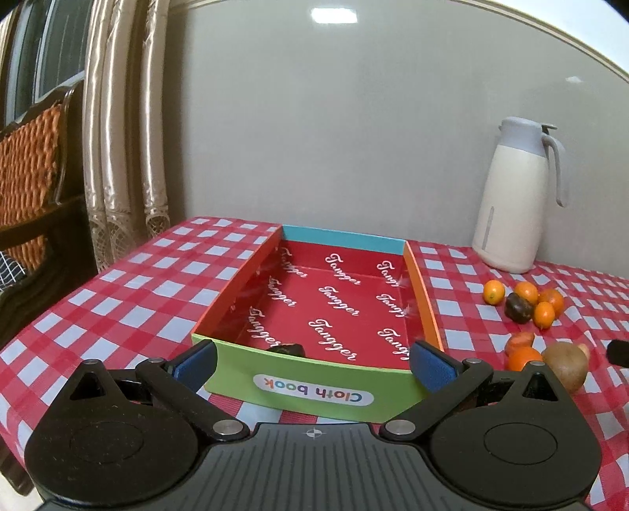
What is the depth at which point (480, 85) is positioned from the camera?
1.372ft

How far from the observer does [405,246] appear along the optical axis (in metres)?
0.351

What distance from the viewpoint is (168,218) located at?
61.9 cm

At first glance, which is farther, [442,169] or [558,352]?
[442,169]

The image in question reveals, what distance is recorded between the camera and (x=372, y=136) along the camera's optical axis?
1.691ft

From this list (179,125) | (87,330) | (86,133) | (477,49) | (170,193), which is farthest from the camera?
(170,193)

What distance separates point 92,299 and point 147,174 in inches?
14.40

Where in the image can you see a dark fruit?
[287, 349]

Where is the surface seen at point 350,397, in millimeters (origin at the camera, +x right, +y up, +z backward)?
(23, -79, -173)

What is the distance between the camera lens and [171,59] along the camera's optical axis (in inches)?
19.62

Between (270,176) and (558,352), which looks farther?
(270,176)

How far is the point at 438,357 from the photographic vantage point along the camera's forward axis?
0.110 m

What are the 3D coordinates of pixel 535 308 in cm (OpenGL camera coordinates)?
(28.4, -4.6, -29.6)

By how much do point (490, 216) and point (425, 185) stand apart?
155mm

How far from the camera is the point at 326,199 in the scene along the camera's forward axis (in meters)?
0.587

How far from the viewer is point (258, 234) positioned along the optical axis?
1.681 ft

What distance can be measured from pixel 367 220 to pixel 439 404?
21.37 inches

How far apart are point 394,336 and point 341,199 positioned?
36.8 centimetres
